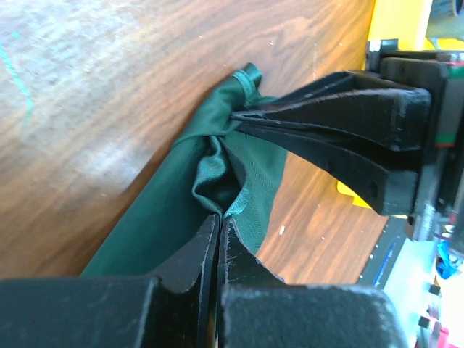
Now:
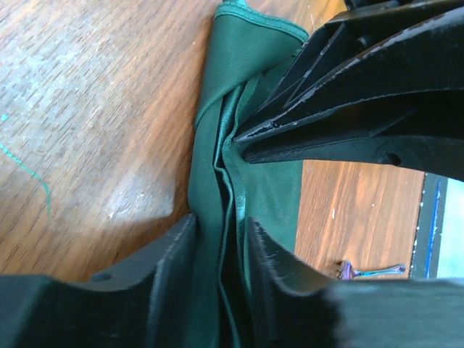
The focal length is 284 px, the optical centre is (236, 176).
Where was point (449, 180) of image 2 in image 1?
[403, 243]
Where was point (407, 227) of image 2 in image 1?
[351, 271]
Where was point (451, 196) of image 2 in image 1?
[402, 260]
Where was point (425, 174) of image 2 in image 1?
[383, 230]
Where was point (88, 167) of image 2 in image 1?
[72, 102]
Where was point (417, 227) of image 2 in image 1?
[361, 275]
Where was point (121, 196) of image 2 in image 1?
[92, 137]
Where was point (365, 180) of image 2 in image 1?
[322, 213]
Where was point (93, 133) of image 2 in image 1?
[85, 76]
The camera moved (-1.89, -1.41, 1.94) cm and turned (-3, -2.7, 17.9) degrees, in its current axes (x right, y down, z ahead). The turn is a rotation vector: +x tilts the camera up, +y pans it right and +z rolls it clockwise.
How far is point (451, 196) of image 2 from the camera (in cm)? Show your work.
In image 1: (402, 260)
Lens distortion: small
Without the rotation = (402, 260) rotated by (3, 2.7, -17.9) degrees = (435, 189)
Shift in x = 435 − 451 = -16 px
Pixels from centre = 435 − 236 = 199 px
Depth = (focal length × move right − pixels from centre × move ahead) ÷ shift = (284 × (-1.89) − 199 × 1.94) ÷ (-16) = (-536.76 − 386.06) ÷ (-16) = -922.82 ÷ (-16) = 57.7 cm
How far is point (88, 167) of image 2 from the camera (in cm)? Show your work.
In image 1: (72, 102)
Lens distortion: small
Without the rotation = (72, 102) rotated by (3, 2.7, -17.9) degrees = (71, 140)
Shift in y = 140 − 167 = -27 px
Pixels from centre = 140 − 176 = -36 px
Depth = (focal length × move down − pixels from centre × move ahead) ÷ shift = (284 × (-1.41) − (-36) × 1.94) ÷ (-27) = (-400.44 − (-69.84)) ÷ (-27) = -330.6 ÷ (-27) = 12.2 cm
